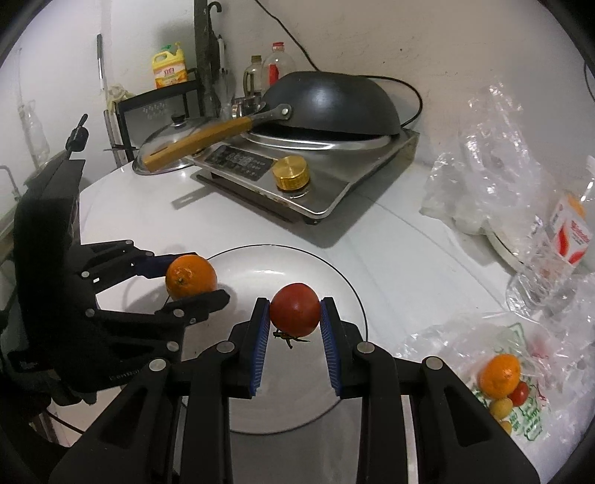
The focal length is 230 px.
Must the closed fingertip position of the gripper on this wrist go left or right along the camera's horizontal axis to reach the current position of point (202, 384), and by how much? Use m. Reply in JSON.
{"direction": "left", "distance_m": 0.030}

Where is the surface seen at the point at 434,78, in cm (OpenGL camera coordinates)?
(32.3, 37.9, -34.9)

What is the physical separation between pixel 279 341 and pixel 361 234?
0.179 meters

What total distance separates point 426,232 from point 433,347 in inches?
7.56

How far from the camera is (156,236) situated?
295 millimetres

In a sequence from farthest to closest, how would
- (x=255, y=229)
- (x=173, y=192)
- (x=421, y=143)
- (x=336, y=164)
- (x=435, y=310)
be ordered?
(x=421, y=143), (x=173, y=192), (x=255, y=229), (x=336, y=164), (x=435, y=310)

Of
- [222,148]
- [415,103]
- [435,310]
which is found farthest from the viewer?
[415,103]

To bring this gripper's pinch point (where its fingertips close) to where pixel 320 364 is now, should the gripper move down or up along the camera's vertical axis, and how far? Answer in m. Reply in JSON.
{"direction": "down", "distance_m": 0.063}

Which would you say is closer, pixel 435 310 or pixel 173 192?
pixel 435 310

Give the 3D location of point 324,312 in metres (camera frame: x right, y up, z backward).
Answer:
(0.014, -0.033, -0.105)

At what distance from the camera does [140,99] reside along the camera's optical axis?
0.570 meters

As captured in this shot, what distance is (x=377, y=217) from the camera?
0.323 meters

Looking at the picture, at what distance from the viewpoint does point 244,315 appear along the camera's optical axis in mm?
202

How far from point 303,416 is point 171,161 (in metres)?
0.329

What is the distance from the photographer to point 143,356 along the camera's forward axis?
0.093 metres

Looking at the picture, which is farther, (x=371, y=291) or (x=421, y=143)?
(x=421, y=143)

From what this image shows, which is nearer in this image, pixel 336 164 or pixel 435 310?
pixel 435 310

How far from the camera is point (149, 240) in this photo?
0.288 metres

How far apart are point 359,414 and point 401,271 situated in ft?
0.552

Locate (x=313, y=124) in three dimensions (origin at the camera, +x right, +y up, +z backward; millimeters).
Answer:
(31, 188, -325)

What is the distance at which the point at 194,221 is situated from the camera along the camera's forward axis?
1.046 feet

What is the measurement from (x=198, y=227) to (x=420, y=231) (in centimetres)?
32.4

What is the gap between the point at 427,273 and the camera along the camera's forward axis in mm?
246

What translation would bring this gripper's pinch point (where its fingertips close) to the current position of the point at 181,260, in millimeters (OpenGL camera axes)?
(-88, 23, -33)

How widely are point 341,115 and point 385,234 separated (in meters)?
0.201

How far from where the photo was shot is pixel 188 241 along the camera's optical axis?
0.941 ft

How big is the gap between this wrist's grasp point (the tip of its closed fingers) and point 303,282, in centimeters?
9.6
